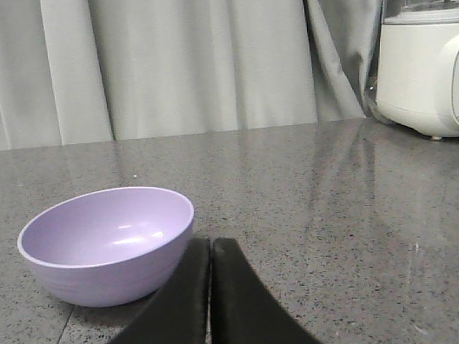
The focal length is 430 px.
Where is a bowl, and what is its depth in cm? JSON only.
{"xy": [109, 241], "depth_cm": 38.7}
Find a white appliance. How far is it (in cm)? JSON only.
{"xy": [440, 62], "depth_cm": 58.0}
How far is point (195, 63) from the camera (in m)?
0.77
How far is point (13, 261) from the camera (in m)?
0.41
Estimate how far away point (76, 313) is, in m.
0.33
